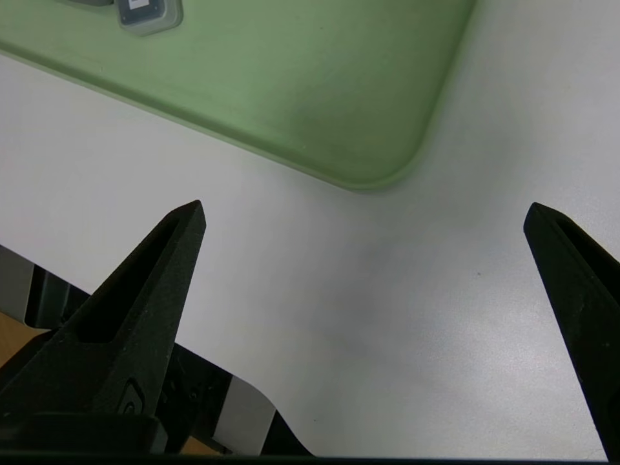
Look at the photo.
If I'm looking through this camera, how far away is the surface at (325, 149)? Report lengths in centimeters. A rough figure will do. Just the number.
23
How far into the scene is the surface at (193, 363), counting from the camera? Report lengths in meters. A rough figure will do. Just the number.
0.41
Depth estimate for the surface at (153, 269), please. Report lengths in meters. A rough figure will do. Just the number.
0.09
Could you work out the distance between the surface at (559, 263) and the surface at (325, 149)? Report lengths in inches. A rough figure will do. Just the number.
6
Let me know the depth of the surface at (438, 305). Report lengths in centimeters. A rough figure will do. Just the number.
22
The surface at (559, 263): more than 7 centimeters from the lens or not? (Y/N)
Y
